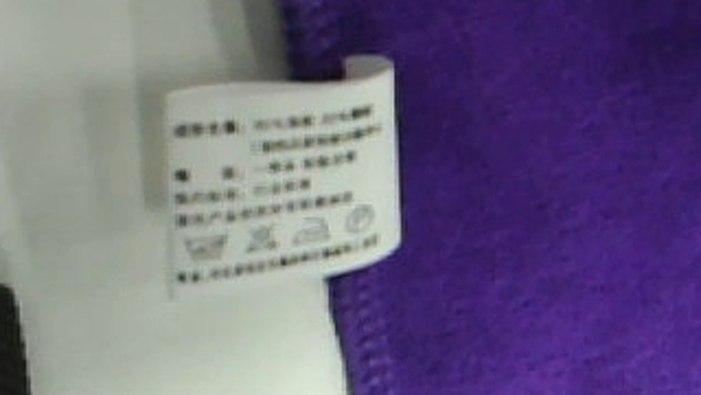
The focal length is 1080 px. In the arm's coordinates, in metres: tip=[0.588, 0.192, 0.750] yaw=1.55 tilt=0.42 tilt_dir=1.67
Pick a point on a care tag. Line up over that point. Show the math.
Care tag: at (281, 178)
Spot straight below the gripper: (384, 273)
Error right in the image ≈ -0.015 m
Error up in the image ≈ 0.020 m
Image right, in the arm's axes = (cos(yaw), sin(yaw)) = (cos(1.55), sin(1.55)) = (0.021, 1.000)
Image up, in the arm's axes = (-sin(yaw), cos(yaw)) = (-1.000, 0.021)
Move = error right · image right + error up · image up = -0.015 · (0.021, 1.000) + 0.020 · (-1.000, 0.021) = (-0.020, -0.015) m
Target = tip + move = (0.588, 0.192) + (-0.020, -0.015) = (0.568, 0.177) m
Length of the move = √((-0.020)² + (-0.015)²) = 0.025 m
Lined up to begin with (within 0.02 m)? 0.025 ≥ 0.02, so no
